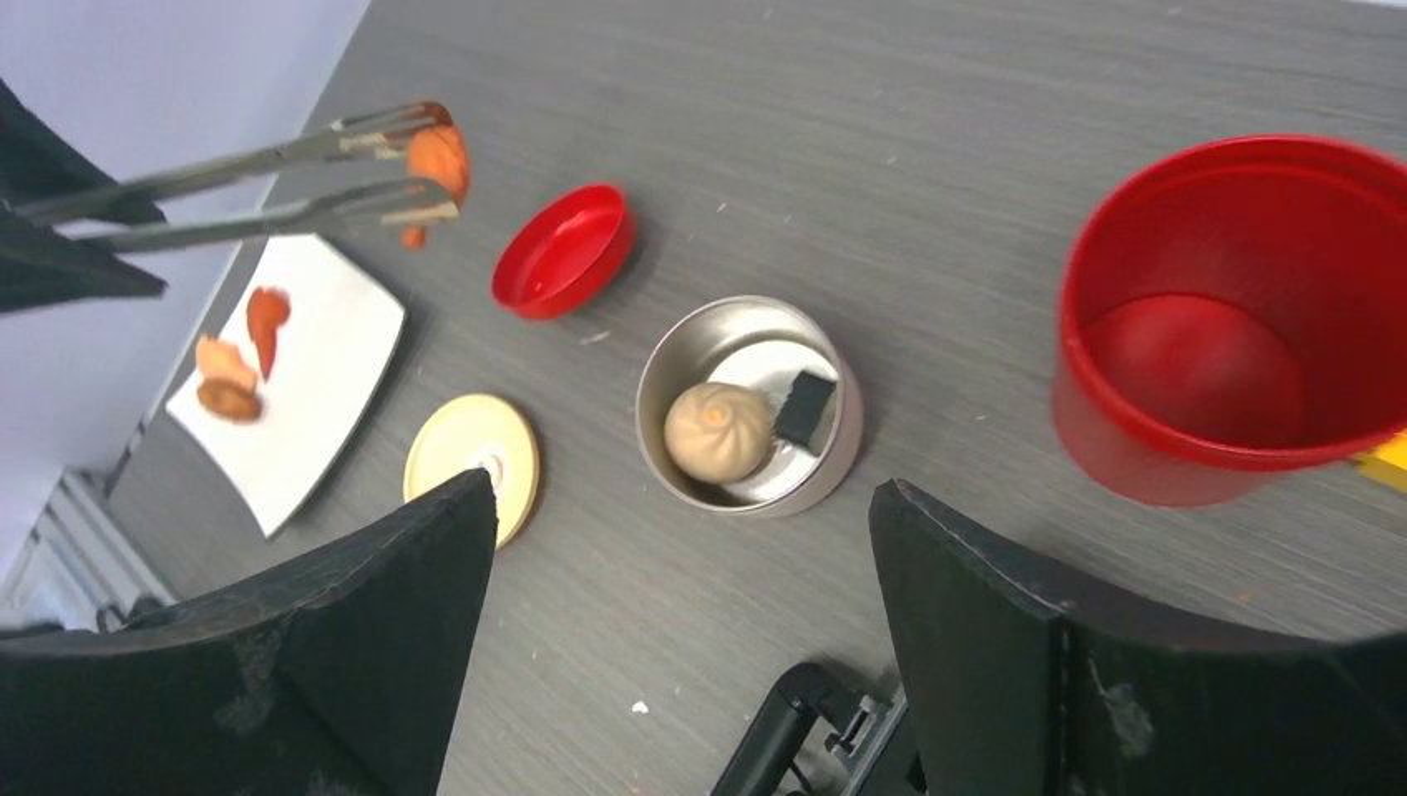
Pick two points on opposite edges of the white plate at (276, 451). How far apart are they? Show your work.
True span ~ 21.1 cm
Edges: (224, 473), (354, 266)
Span in pixels = sqrt((354 - 224)**2 + (473 - 266)**2) = 244 px
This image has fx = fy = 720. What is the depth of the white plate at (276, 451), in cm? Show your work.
Distance from the camera = focal length * true span / span in pixels = 720 * 21.1 / 244 = 62.3 cm
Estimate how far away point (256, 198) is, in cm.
71.6
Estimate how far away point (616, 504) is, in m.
0.467
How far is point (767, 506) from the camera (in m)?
0.360
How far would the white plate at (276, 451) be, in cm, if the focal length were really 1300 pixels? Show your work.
Distance from the camera = focal length * true span / span in pixels = 1300 * 21.1 / 244 = 112.4 cm
